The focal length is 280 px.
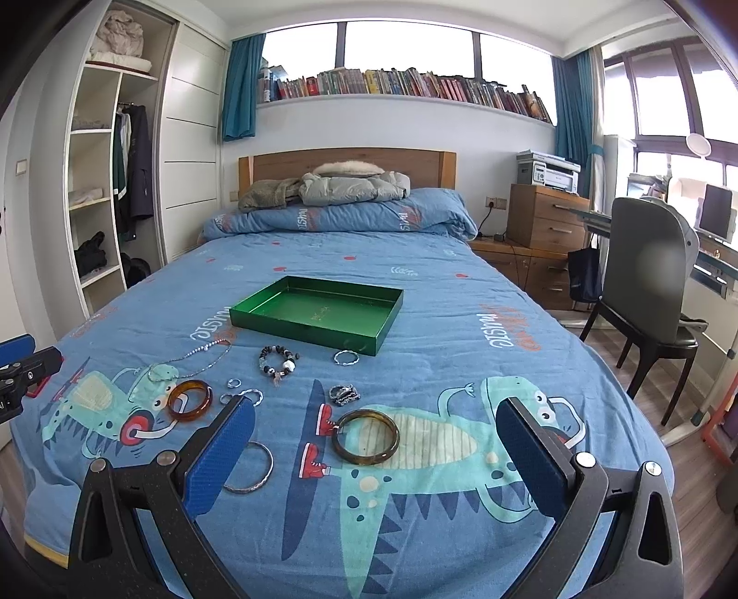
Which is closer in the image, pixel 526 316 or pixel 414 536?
pixel 414 536

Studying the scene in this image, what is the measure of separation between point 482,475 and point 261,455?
0.795ft

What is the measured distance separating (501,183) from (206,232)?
6.703 feet

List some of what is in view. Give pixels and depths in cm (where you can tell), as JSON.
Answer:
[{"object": "empty green tray", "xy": [385, 329]}, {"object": "beaded bracelet", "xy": [279, 361]}, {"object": "chair", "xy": [655, 295]}, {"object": "dark metal trinket", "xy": [344, 394], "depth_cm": 35.8}, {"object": "silver chain necklace", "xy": [203, 354]}, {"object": "amber bangle", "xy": [190, 400]}]

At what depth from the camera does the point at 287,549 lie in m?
0.18

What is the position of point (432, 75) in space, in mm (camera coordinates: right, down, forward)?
(411, -1744, 1495)

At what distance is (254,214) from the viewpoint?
143.3 centimetres

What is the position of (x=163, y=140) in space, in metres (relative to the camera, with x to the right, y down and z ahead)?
(-1.264, -1.032, 1.087)

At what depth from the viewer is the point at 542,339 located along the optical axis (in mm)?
502

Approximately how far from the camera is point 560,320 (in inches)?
65.28

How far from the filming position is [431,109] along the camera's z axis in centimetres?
161.4

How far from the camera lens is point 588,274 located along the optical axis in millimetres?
1390

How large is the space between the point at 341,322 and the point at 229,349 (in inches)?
8.50

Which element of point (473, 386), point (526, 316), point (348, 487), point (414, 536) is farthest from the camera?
point (526, 316)

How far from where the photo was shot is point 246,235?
4.766ft

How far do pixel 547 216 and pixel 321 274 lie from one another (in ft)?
5.09

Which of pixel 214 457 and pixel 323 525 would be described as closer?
pixel 214 457

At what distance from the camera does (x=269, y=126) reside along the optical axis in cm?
167.2
